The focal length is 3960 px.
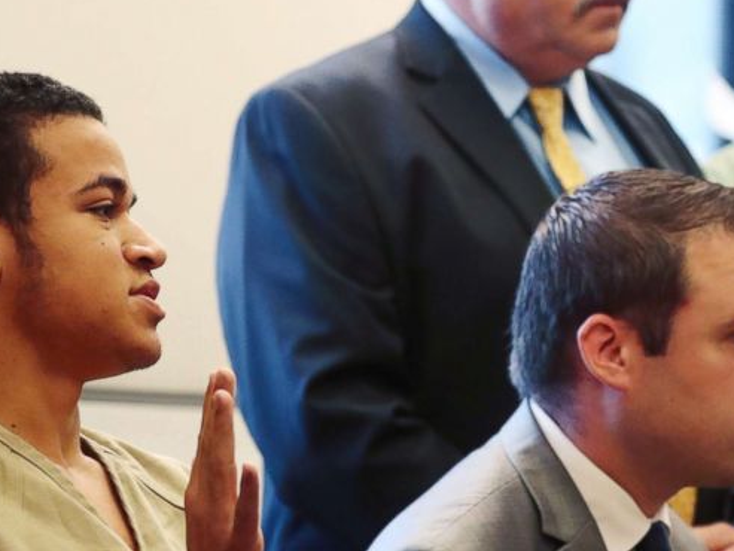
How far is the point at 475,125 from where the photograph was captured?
525cm

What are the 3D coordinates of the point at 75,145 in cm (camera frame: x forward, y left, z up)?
(411, 30, 13)

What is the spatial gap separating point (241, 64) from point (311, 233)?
6.01 ft

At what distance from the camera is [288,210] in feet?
16.3

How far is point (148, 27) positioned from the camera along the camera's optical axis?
652 centimetres

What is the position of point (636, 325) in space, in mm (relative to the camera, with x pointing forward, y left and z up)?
(4442, -302, -56)

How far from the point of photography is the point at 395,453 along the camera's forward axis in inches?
186

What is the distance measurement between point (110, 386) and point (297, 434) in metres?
1.58

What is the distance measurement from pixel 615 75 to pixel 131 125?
9.99 feet

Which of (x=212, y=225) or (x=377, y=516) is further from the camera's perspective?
(x=212, y=225)

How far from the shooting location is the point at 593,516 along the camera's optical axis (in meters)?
4.21

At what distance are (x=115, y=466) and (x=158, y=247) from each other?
0.25m

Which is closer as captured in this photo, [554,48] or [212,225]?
[554,48]

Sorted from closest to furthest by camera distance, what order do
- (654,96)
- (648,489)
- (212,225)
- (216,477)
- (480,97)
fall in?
(216,477) → (648,489) → (480,97) → (212,225) → (654,96)

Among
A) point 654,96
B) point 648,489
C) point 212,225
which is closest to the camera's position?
point 648,489

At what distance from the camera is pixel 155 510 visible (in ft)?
13.5

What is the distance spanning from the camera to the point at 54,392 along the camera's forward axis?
3.95 m

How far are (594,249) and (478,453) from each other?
0.32 m

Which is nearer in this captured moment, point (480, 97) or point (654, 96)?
point (480, 97)

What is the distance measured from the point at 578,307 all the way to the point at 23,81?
0.70m

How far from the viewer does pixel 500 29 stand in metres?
5.42

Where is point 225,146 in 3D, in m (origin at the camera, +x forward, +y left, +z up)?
(6.69, 0.24, 0.22)

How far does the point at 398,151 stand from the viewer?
5121mm
